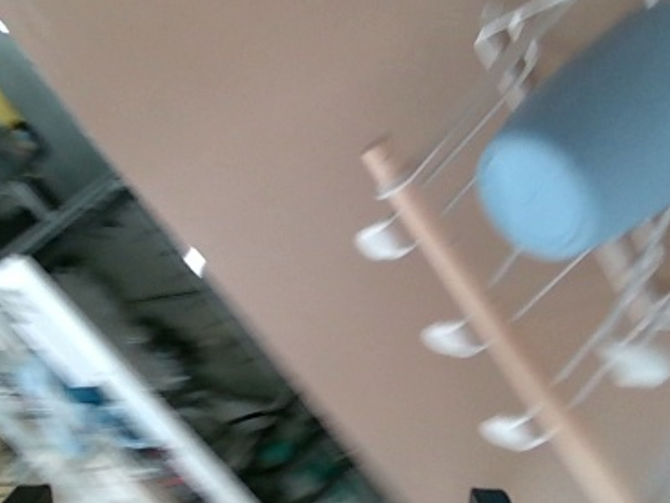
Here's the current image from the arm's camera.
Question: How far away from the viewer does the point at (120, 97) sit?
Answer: I'd say 0.774 metres.

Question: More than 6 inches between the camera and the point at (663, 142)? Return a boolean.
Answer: true

